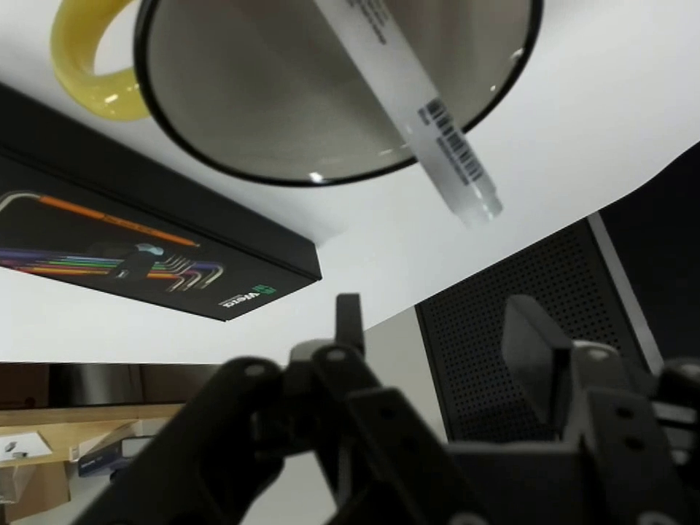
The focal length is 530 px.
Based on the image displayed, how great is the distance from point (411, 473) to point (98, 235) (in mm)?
247

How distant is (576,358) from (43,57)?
222 millimetres

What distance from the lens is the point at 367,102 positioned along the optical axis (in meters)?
0.173

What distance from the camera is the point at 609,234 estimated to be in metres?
0.700

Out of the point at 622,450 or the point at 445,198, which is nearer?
the point at 622,450

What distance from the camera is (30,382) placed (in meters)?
1.561

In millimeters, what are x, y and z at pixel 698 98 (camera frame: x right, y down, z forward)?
(210, -99, 327)

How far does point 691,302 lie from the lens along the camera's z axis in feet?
2.082

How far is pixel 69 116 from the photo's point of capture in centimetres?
24.4

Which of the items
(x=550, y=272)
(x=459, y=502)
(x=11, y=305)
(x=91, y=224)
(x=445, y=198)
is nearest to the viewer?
(x=459, y=502)

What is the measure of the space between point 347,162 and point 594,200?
0.322 metres

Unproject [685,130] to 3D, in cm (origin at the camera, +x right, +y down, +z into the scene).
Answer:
(22.1, -8.7, 35.8)

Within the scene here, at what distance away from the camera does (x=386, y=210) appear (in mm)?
382

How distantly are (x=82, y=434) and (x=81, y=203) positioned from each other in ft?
3.542

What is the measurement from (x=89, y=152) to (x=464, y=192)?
0.598ft

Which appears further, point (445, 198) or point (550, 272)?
point (550, 272)

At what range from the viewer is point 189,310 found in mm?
394

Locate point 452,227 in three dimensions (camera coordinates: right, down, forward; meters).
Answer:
(0.081, -0.028, 0.426)

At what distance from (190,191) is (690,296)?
0.598 metres

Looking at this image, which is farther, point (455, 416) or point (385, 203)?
point (455, 416)

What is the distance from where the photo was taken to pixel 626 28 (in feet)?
0.857

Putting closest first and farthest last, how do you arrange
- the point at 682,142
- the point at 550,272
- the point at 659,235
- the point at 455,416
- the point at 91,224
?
the point at 91,224 → the point at 682,142 → the point at 659,235 → the point at 550,272 → the point at 455,416

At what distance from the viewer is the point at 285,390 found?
119mm
